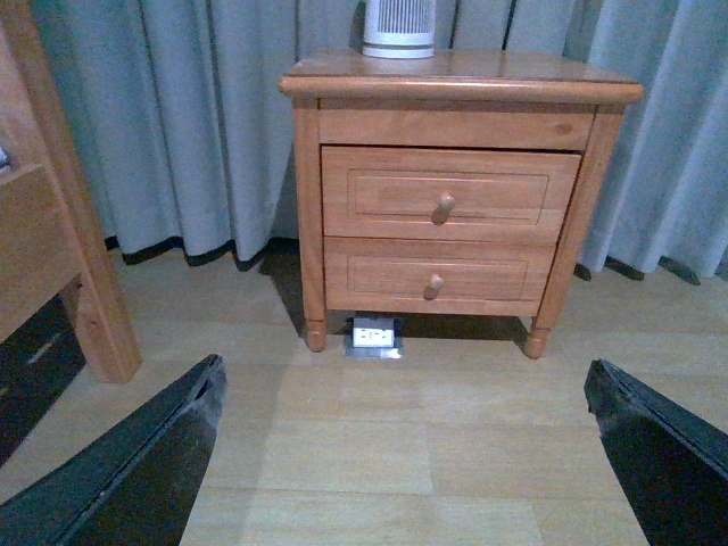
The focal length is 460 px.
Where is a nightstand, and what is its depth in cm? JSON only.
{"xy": [451, 167], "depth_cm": 64.7}
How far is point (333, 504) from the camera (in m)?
0.619
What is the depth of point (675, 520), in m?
0.077
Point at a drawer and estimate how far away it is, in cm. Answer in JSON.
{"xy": [382, 192], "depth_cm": 67.3}
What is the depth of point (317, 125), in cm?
62.2
